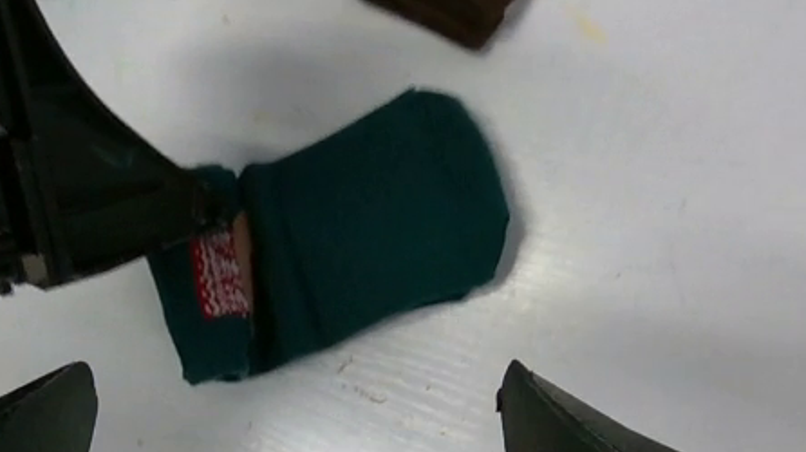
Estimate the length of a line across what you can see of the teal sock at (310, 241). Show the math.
Physical size: about 13.9 cm
Edges: (161, 298), (496, 171)
Apparent size = sqrt((496 - 161)^2 + (298 - 171)^2) = 358 px
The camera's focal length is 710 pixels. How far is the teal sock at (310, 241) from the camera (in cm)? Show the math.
Distance = focal length * physical size / apparent size = 710 * 13.9 / 358 = 27.6 cm
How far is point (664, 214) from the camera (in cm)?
24.3
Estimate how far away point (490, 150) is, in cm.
27.1
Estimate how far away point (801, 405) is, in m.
0.218
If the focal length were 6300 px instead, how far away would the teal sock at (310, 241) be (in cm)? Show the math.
Distance = focal length * physical size / apparent size = 6300 * 13.9 / 358 = 244.6 cm
